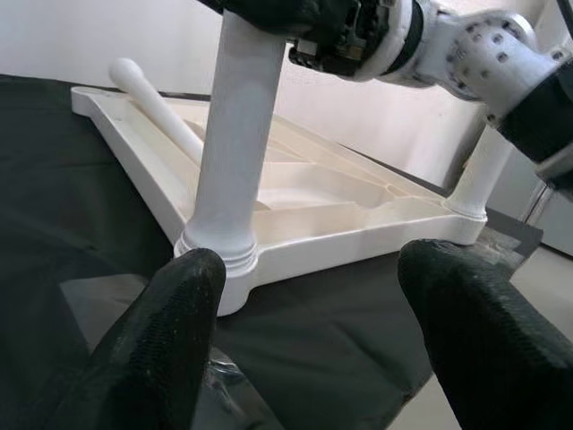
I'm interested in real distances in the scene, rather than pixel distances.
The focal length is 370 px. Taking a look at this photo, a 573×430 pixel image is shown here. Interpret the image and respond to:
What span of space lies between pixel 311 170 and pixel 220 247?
0.275 meters

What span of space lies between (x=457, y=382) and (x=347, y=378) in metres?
0.170

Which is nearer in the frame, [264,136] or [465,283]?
[465,283]

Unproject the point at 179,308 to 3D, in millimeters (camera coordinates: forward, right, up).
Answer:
(71, -21, -18)

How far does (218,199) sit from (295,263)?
3.84 inches

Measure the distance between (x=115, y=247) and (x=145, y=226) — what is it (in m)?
0.042

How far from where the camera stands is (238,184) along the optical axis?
234 millimetres

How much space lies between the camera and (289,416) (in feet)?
0.646

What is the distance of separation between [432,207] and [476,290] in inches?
16.45

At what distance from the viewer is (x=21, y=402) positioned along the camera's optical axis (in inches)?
6.58

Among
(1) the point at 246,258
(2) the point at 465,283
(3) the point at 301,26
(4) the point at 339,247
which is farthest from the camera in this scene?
(4) the point at 339,247

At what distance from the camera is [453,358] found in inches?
2.99

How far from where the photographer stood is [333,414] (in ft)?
0.669

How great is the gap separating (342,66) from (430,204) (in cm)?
28.1

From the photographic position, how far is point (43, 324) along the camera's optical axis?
20.7 centimetres

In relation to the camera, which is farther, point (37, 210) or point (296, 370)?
point (37, 210)

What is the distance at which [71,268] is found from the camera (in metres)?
0.255

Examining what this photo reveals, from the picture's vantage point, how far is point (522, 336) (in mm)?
60

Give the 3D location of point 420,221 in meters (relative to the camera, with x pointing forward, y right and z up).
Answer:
(0.402, 0.144, -0.007)

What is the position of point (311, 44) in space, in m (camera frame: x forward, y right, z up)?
(0.220, 0.013, 0.103)

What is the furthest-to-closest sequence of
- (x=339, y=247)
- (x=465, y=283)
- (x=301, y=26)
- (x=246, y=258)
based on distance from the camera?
(x=339, y=247) > (x=246, y=258) > (x=301, y=26) > (x=465, y=283)

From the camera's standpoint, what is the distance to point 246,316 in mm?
257

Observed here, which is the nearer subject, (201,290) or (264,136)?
(201,290)
